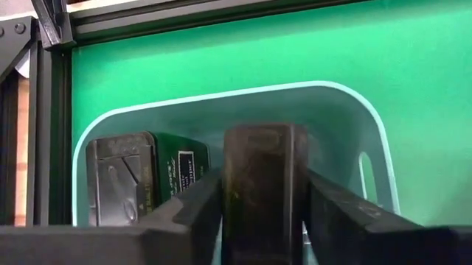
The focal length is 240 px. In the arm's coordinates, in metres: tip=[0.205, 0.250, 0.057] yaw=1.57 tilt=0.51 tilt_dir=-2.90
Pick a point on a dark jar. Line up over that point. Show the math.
Dark jar: pixel (263, 183)
Spot straight below the gripper: (260, 176)
Error right in the image ≈ 0.002 m
Error up in the image ≈ -0.002 m
Image right, in the arm's axes = (cos(yaw), sin(yaw)) = (cos(1.57), sin(1.57)) = (0.001, 1.000)
Image up, in the arm's axes = (-sin(yaw), cos(yaw)) = (-1.000, 0.001)
Move = error right × image right + error up × image up = 0.002 × (0.001, 1.000) + (-0.002) × (-1.000, 0.001) = (0.002, 0.002) m
Goal = tip + move = (0.205, 0.250) + (0.002, 0.002) = (0.207, 0.252) m
Distance to move = √(0.002² + 0.002²) = 0.003 m
Lined up to begin with (within 0.02 m)? 0.003 < 0.02, so yes
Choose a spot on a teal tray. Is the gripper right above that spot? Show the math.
Teal tray: pixel (220, 96)
Spot straight below the gripper: (260, 176)
Error right in the image ≈ -0.019 m
Error up in the image ≈ 0.039 m
Image right, in the arm's axes = (cos(yaw), sin(yaw)) = (cos(1.57), sin(1.57)) = (0.001, 1.000)
Image up, in the arm's axes = (-sin(yaw), cos(yaw)) = (-1.000, 0.001)
Move = error right × image right + error up × image up = -0.019 × (0.001, 1.000) + 0.039 × (-1.000, 0.001) = (-0.039, -0.019) m
Goal = tip + move = (0.205, 0.250) + (-0.039, -0.019) = (0.166, 0.231) m
Distance to move = √((-0.039)² + (-0.019)²) = 0.043 m
Lined up (within 0.02 m)? 0.043 ≥ 0.02, so no
